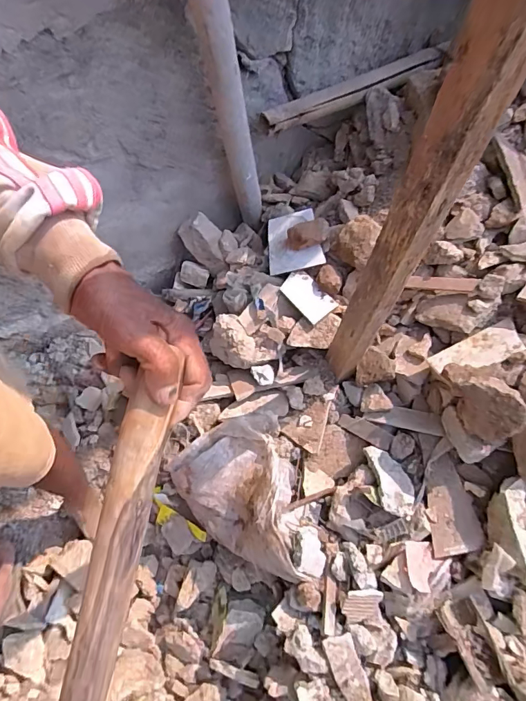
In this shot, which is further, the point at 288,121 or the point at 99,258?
the point at 288,121

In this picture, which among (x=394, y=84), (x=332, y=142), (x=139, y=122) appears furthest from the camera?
(x=332, y=142)

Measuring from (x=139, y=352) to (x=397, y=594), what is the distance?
64.4 cm

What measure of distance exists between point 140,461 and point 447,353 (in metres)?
0.67

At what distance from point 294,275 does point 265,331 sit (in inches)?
5.95

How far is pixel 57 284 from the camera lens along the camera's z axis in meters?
0.31

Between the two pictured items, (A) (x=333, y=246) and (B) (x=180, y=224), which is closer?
(A) (x=333, y=246)

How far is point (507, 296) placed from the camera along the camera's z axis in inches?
33.28

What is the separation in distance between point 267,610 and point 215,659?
0.13m

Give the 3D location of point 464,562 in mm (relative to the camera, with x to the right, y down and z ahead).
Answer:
(322, 340, 719)

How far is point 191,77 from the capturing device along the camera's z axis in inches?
31.93

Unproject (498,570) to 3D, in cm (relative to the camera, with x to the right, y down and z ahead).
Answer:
(34.8, 32.6, 66.5)

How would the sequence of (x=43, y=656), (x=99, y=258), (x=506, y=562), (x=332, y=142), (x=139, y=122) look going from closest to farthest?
(x=99, y=258)
(x=506, y=562)
(x=139, y=122)
(x=43, y=656)
(x=332, y=142)

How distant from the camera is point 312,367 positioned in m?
0.96

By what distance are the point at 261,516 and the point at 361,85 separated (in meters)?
1.00

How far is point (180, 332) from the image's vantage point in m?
0.33

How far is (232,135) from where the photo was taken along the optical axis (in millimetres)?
886

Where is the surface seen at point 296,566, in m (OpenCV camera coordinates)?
(0.055, 0.354, 0.724)

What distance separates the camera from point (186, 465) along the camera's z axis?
0.81 metres

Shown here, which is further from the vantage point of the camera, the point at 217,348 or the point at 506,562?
the point at 217,348

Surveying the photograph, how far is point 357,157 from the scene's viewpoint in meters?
1.12

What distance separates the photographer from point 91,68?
2.222 ft

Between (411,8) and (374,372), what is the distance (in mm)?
895
